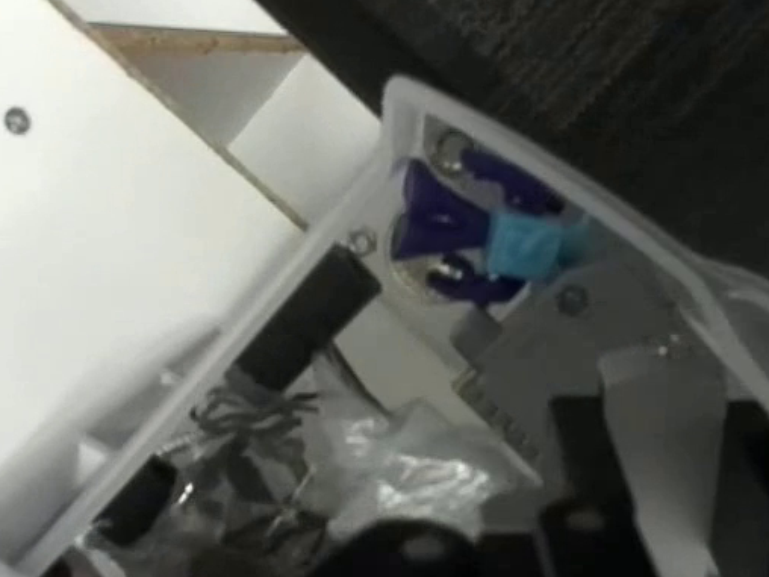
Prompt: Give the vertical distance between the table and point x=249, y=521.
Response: 4.9 inches

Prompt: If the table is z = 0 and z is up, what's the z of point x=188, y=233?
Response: 0.0 inches

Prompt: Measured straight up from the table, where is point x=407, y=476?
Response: 4.8 inches

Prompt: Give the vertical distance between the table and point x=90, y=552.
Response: 5.8 inches

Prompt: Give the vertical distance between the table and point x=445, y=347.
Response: 4.7 inches

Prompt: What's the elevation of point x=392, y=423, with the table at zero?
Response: 4.7 inches

